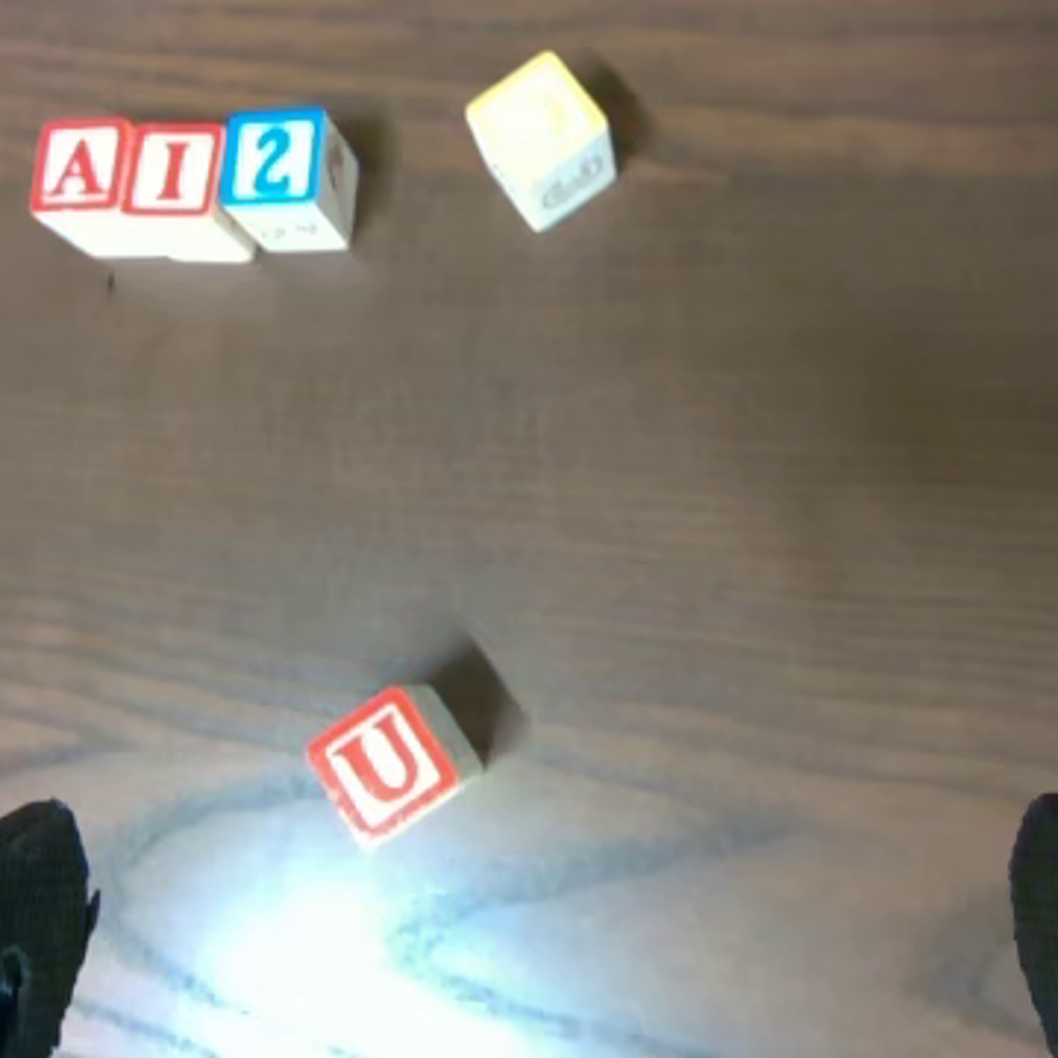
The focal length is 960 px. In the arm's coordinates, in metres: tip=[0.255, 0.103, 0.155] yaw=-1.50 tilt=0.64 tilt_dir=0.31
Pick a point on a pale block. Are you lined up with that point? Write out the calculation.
Pale block: at (292, 171)
Spot straight below the gripper: (644, 772)
Gap right in the image ~ -0.095 m
Gap up in the image ~ 0.165 m
Image right, in the arm's axes = (cos(yaw), sin(yaw)) = (cos(-1.50), sin(-1.50)) = (0.071, -0.997)
Image up, in the arm's axes = (-sin(yaw), cos(yaw)) = (0.997, 0.071)
Move = gap right * image right + gap up * image up = -0.095 * (0.071, -0.997) + 0.165 * (0.997, 0.071) = (0.158, 0.106) m
Goal = tip + move = (0.255, 0.103) + (0.158, 0.106) = (0.413, 0.209) m
Distance to move = sqrt(0.158**2 + 0.106**2) = 0.190 m
Lined up (within 0.02 m)? 0.190 >= 0.02, so no
